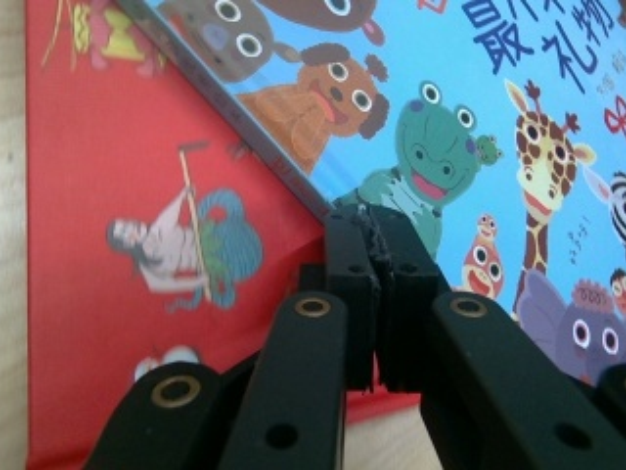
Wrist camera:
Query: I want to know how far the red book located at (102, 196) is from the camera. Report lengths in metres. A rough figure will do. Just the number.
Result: 0.09
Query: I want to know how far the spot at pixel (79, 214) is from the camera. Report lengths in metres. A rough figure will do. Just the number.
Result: 0.09
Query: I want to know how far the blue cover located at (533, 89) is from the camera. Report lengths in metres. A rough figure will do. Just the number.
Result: 0.15
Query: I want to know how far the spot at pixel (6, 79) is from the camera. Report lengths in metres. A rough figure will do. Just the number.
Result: 0.10
